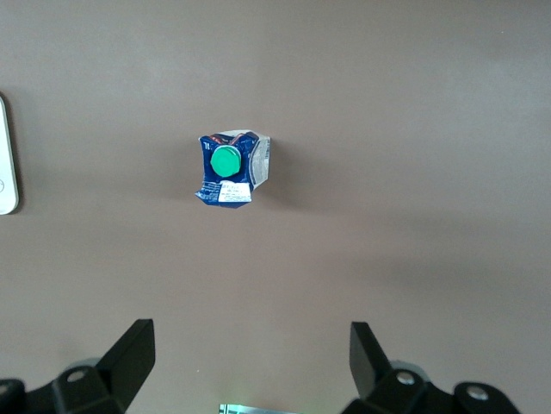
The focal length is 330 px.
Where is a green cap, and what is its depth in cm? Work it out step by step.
Pixel: (225, 161)
Edges: (225, 145), (225, 177)
Span in pixels = 177 − 145 = 32 px
True span ≈ 3.4 cm
Depth = focal length × true span / span in pixels = 330 × 3.4 / 32 = 35.1 cm
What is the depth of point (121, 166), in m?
0.570
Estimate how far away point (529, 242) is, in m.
0.560
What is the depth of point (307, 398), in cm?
66.2
